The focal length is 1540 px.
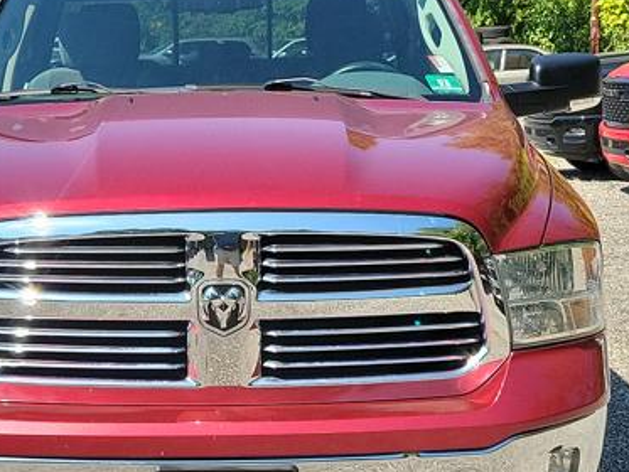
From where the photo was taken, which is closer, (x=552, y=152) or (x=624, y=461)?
(x=624, y=461)

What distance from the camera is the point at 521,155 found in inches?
161

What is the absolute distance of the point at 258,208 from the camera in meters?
3.48

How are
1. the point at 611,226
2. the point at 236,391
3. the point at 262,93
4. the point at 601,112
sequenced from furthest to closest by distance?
the point at 601,112, the point at 611,226, the point at 262,93, the point at 236,391

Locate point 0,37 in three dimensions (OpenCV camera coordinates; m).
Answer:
(-1.04, -0.65, 5.08)

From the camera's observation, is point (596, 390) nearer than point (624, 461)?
Yes

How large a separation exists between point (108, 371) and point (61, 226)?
35 centimetres

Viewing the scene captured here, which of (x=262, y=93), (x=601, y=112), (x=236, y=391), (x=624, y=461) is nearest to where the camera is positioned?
(x=236, y=391)

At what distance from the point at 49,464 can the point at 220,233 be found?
635 mm

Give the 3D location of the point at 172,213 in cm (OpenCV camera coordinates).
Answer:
(-32, -5, 346)

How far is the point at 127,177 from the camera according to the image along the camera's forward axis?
11.8ft

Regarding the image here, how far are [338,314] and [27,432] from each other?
29.2 inches

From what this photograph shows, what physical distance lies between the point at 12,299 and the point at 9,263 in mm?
81

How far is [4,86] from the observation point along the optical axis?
16.0 ft

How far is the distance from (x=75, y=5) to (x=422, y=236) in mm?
2116

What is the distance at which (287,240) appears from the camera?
348 cm

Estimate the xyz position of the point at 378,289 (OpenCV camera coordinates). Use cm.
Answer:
(15, 12, 352)

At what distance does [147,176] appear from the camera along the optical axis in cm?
359

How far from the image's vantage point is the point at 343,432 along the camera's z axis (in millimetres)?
3400

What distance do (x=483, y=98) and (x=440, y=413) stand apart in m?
1.54

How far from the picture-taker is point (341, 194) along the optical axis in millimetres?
3529

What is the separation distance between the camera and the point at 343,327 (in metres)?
3.52

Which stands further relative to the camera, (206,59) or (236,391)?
(206,59)
